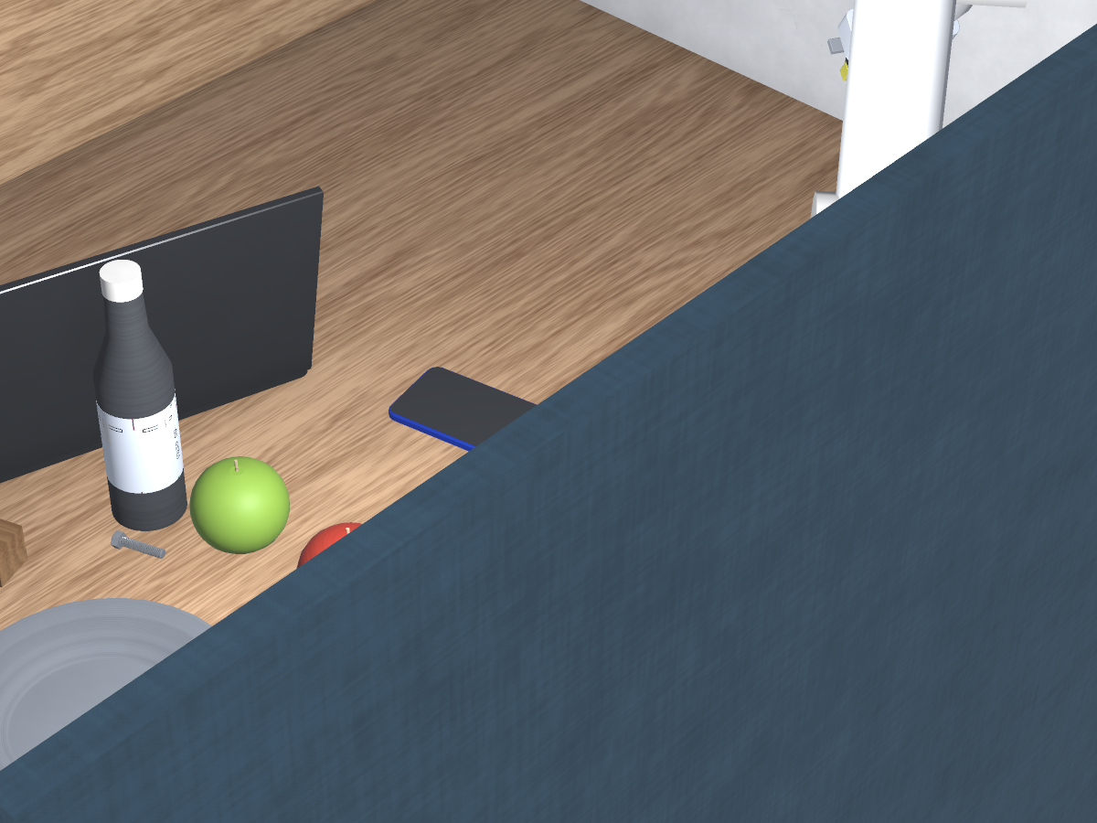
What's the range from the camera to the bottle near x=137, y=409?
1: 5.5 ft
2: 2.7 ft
1

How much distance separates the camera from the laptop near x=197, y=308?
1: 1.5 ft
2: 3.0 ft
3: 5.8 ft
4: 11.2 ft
3

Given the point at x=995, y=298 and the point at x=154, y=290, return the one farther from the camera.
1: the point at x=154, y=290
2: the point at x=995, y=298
1

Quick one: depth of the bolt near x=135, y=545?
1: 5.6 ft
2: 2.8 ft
1

